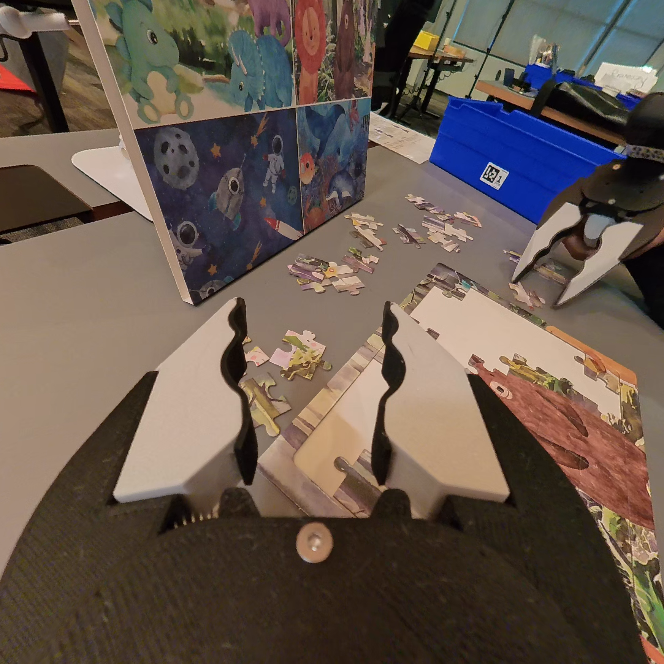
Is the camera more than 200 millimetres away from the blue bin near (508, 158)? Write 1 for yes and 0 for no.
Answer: 1
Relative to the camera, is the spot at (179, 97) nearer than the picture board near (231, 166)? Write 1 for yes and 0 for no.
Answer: 1
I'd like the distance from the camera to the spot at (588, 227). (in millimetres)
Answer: 365
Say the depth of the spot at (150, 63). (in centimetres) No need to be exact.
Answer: 15
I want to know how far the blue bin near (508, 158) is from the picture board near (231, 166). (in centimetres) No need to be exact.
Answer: 51
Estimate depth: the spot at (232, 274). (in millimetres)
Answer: 247
